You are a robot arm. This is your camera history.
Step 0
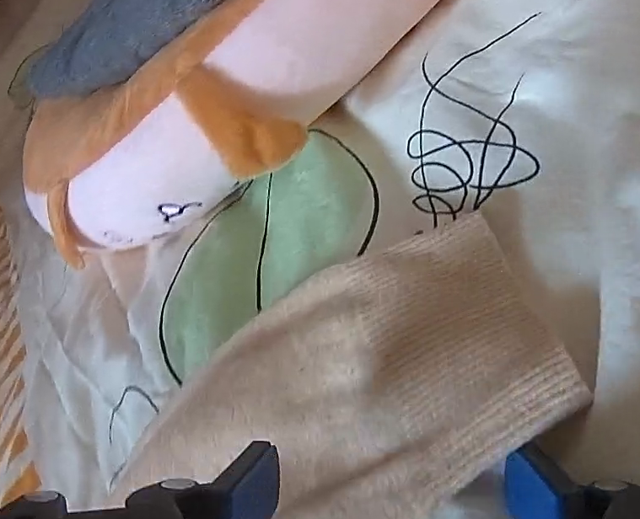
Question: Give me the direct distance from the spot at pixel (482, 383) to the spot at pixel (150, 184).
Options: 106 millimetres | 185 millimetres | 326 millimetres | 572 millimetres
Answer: 185 millimetres

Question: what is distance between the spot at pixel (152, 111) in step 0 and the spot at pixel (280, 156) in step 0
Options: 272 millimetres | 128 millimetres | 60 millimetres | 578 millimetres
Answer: 60 millimetres

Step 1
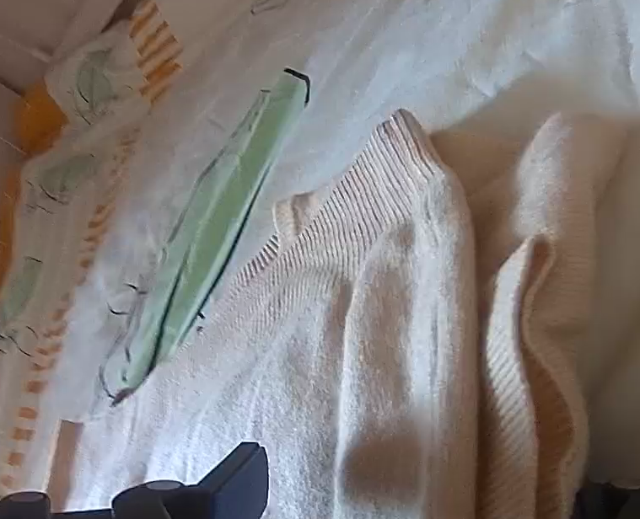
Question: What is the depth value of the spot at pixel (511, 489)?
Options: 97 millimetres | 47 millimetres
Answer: 97 millimetres

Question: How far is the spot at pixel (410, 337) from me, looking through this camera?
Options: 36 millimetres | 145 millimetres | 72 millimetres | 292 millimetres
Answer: 145 millimetres

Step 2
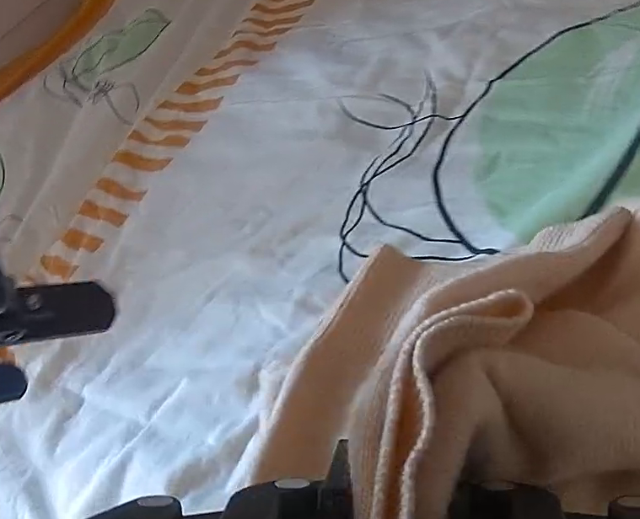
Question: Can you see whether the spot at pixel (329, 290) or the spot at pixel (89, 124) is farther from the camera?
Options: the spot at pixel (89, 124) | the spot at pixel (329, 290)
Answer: the spot at pixel (89, 124)

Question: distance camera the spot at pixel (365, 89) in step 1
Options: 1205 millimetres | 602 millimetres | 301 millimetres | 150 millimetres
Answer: 301 millimetres

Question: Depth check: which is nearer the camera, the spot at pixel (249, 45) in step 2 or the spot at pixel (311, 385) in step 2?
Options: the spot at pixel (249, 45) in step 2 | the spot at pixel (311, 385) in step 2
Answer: the spot at pixel (311, 385) in step 2

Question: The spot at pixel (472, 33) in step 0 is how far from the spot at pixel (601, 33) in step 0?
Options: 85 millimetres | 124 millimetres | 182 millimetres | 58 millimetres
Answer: 58 millimetres

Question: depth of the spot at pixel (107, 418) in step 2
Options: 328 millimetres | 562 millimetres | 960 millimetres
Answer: 328 millimetres

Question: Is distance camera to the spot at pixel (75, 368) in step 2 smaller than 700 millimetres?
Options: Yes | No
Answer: Yes

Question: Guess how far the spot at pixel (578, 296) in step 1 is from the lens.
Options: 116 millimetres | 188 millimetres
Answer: 116 millimetres

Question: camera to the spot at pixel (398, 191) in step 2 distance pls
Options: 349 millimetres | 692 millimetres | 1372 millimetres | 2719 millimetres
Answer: 349 millimetres

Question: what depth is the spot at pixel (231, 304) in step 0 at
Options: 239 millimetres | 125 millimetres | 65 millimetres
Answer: 239 millimetres

